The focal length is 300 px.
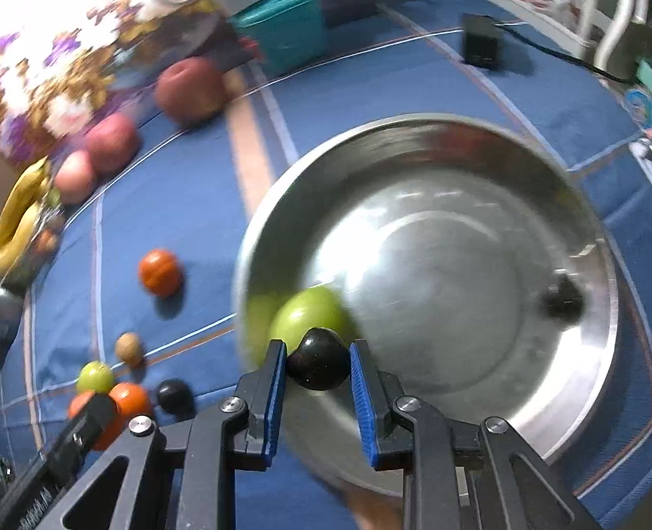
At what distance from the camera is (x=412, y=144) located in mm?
187

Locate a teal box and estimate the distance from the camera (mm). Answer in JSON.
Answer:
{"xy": [287, 33], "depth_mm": 234}

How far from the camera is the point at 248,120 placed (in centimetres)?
25.8

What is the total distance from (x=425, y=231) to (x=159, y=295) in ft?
0.656

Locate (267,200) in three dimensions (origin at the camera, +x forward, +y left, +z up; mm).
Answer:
(182, 37, 40)

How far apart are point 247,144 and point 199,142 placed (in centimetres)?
6.4

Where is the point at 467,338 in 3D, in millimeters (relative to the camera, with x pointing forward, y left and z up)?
(160, -85, -43)

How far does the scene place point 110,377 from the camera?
0.194 meters

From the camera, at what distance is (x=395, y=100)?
22.8 cm

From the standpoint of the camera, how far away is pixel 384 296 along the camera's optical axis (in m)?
0.181

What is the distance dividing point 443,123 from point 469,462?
7.48 inches

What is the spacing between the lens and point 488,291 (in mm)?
166

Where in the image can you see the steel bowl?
(573, 375)

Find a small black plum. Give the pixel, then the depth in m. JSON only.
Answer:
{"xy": [318, 365], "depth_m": 0.111}

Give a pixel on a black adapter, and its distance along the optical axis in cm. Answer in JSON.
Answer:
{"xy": [481, 41], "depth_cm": 19.6}

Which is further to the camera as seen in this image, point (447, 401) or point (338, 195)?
point (338, 195)

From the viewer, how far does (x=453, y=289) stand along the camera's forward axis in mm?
172

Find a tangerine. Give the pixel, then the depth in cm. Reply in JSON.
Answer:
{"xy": [130, 399], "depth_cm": 16.9}

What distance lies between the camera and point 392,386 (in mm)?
91

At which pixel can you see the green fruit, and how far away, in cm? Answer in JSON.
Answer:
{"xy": [310, 315], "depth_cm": 15.2}

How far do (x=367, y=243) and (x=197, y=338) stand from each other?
0.138m

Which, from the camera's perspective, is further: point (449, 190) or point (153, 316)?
point (153, 316)
